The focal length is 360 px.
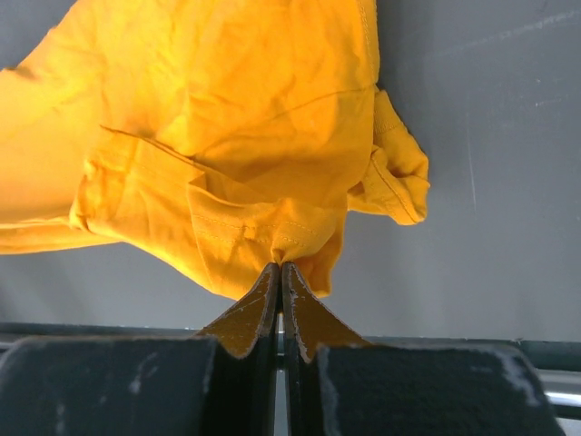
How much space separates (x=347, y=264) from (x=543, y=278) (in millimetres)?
118

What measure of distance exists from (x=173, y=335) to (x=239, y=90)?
0.887 ft

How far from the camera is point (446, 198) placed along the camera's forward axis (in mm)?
209

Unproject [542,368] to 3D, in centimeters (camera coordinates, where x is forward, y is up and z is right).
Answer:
(22.9, -9.6, 16.4)

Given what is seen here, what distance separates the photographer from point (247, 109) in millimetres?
202

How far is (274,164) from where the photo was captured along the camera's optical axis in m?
0.201

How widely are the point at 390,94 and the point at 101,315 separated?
38.4 cm

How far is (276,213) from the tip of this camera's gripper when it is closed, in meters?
0.023

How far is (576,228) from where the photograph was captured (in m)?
0.190

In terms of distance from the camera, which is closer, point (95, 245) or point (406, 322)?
point (406, 322)

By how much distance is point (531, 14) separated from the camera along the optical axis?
0.163 meters

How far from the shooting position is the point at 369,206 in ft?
0.623

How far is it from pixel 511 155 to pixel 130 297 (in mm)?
355

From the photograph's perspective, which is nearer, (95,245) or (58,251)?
(95,245)

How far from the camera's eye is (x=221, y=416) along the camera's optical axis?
0.035m

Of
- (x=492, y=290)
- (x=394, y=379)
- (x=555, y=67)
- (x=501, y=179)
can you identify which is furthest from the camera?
(x=492, y=290)

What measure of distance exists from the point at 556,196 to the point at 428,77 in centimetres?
9.3

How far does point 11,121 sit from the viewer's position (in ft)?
0.992

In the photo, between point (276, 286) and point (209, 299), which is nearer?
point (276, 286)

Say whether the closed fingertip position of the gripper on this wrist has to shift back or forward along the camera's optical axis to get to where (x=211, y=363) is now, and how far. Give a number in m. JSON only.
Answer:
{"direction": "back", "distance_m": 0.117}

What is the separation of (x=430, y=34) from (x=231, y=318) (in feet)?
0.572

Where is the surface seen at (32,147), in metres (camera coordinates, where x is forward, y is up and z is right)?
(0.314, 0.066, -0.230)

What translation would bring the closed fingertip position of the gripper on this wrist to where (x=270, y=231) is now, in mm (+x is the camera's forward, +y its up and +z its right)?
(4, 16, -5)

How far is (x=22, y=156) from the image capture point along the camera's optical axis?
1.058 ft

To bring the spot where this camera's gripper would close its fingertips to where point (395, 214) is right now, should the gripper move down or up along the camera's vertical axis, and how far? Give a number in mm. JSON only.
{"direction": "up", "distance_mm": 23}

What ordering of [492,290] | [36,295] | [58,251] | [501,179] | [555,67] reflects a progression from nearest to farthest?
[555,67] → [501,179] → [492,290] → [58,251] → [36,295]

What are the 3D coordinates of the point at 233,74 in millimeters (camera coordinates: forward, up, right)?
(198, 82, -32)
